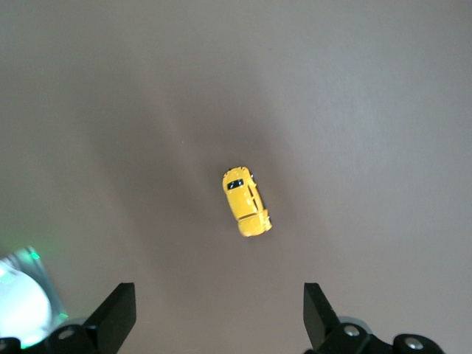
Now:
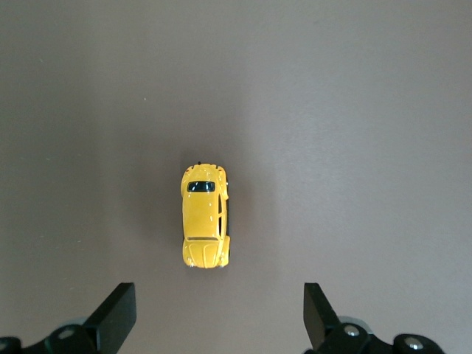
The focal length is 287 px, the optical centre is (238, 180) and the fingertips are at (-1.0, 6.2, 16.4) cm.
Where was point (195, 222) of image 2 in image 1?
[239, 207]
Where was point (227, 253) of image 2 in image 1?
[268, 220]
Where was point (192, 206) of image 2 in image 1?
[234, 198]
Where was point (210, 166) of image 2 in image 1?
[237, 168]
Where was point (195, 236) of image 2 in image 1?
[241, 216]
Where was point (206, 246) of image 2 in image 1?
[252, 220]
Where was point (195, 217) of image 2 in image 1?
[238, 205]
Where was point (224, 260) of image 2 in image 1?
[267, 226]
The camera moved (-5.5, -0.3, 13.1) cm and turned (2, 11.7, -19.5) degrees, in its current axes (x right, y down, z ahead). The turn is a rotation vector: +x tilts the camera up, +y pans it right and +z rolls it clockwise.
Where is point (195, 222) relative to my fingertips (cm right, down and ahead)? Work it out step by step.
Same point in image 1: (239, 207)
Lens distortion: small
With the camera's turn undone = (239, 207) rotated by (-2, -11.7, 19.5) degrees = (169, 206)
Parallax in x = 169 - 195 = -26 px
Pixels from centre = 169 - 238 = -69 px
Depth = (focal length · move right - pixels from centre · move ahead) / parallax = (287 · (-5.5) - (-69) · 13.1) / (-26) = (-1578.5 - (-903.9)) / (-26) = -674.6 / (-26) = 25.9 cm
Right of the camera = (x - centre x) · depth / focal length = (195 - 238) · 25.9 / 287 = -3.9 cm
Down from the camera = (y - centre y) · depth / focal length = (222 - 180) · 25.9 / 287 = 3.8 cm
From the fingertips = (right, down, depth) - fingertips = (-3.9, 3.8, 25.9) - (-1.0, 6.2, 16.4) = (-2.9, -2.4, 9.5) cm
Would the fingertips close on that exact spot? no
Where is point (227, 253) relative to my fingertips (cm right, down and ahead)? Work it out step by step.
Same point in image 1: (268, 220)
Lens distortion: small
With the camera's turn undone = (268, 220) rotated by (-2, -11.7, 19.5) degrees = (193, 228)
Parallax in x = 193 - 227 = -34 px
Pixels from centre = 193 - 238 = -45 px
Depth = (focal length · move right - pixels from centre · move ahead) / parallax = (287 · (-5.5) - (-45) · 13.1) / (-34) = (-1578.5 - (-589.5)) / (-34) = -989 / (-34) = 29.1 cm
Right of the camera = (x - centre x) · depth / focal length = (227 - 238) · 29.1 / 287 = -1.1 cm
Down from the camera = (y - centre y) · depth / focal length = (253 - 180) · 29.1 / 287 = 7.4 cm
From the fingertips = (right, down, depth) - fingertips = (-1.1, 7.4, 29.1) - (-1.0, 6.2, 16.4) = (-0.1, 1.2, 12.7) cm
Would the fingertips close on that exact spot? no
